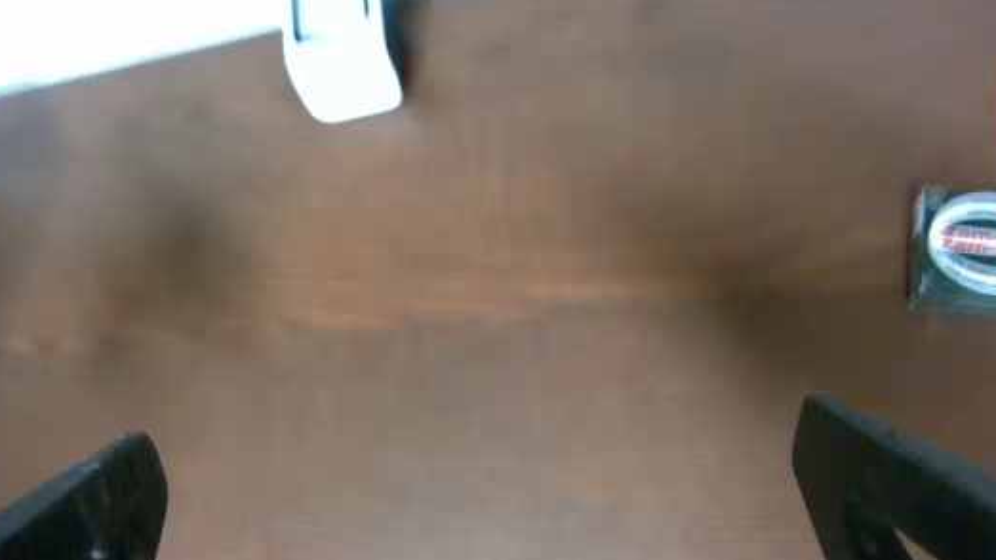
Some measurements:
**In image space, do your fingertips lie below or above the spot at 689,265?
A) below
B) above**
A)

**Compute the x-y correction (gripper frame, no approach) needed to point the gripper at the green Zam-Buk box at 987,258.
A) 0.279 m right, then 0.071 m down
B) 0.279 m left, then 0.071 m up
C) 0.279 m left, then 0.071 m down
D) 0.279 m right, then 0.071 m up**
A)

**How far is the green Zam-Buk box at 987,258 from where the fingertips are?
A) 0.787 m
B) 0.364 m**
B)

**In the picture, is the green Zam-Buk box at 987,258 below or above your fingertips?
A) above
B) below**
A)

